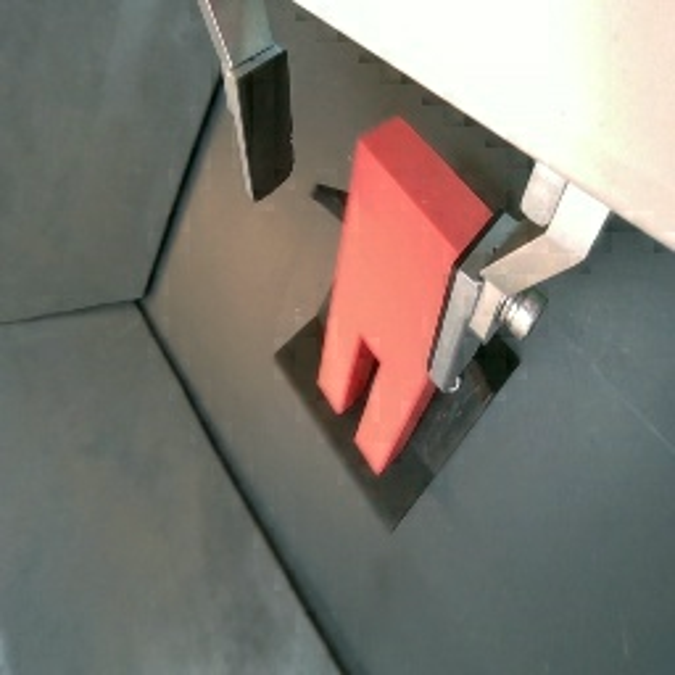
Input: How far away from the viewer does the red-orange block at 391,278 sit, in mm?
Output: 177 millimeters
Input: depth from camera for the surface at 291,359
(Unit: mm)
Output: 293 millimeters
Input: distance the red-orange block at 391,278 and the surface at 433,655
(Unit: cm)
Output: 22.0 centimeters
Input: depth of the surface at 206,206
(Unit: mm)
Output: 371 millimeters
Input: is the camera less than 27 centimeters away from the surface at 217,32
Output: yes
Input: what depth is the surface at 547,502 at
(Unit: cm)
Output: 23.8 centimeters
